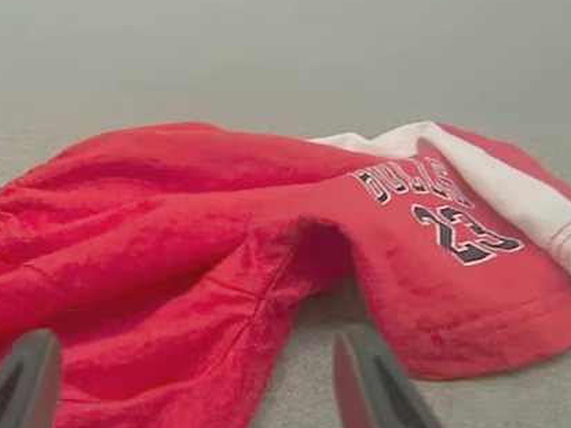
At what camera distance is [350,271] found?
0.24 metres

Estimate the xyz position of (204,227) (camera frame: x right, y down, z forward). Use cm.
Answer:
(-2.9, 0.5, 23.4)

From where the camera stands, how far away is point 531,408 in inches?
7.91

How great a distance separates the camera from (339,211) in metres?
0.23

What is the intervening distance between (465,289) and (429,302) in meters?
0.01

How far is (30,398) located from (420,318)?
0.14 m

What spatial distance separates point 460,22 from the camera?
65.7cm

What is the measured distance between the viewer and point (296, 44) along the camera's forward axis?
718mm

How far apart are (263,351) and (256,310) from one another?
0.51 inches

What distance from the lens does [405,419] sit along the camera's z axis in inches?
3.57

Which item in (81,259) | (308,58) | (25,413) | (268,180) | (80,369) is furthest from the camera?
(308,58)

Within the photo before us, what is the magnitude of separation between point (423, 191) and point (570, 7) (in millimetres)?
441

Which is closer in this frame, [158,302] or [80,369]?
[80,369]

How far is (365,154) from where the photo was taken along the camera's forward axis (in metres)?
0.29

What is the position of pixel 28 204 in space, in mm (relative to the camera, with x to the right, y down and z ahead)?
(-97, -4, 247)

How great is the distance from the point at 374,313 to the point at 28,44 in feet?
2.49

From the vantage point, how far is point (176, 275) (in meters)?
0.23

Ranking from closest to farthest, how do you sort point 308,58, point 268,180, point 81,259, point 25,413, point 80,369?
point 25,413 < point 80,369 < point 81,259 < point 268,180 < point 308,58

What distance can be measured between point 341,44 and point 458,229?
49.2 centimetres

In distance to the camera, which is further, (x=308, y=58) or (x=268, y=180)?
(x=308, y=58)

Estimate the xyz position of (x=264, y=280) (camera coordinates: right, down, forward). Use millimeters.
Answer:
(-7, 21, 216)

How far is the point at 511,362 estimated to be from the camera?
0.21 metres

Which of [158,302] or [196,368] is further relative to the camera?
[158,302]
